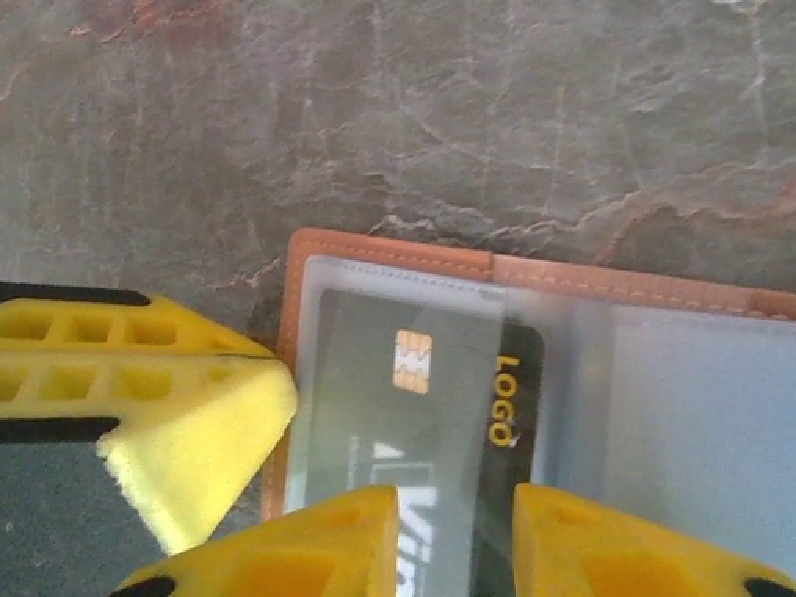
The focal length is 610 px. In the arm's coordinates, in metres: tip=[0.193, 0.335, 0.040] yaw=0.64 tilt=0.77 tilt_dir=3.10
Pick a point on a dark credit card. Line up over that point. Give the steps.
Dark credit card: pixel (426, 383)
Spot straight below the gripper: (507, 489)
Gap right in the picture ≈ -0.017 m
Gap up in the picture ≈ 0.017 m
Picture right, in the arm's axes = (cos(yaw), sin(yaw)) = (cos(0.64), sin(0.64)) = (0.802, 0.597)
Picture up, in the arm's axes = (-sin(yaw), cos(yaw)) = (-0.597, 0.802)
Move = gap right × picture right + gap up × picture up = -0.017 × (0.802, 0.597) + 0.017 × (-0.597, 0.802) = (-0.024, 0.003) m
Goal = tip + move = (0.193, 0.335) + (-0.024, 0.003) = (0.169, 0.338) m
Length of the move = √((-0.024)² + 0.003²) = 0.024 m
Lined up already (within 0.02 m)? 0.024 ≥ 0.02, so no
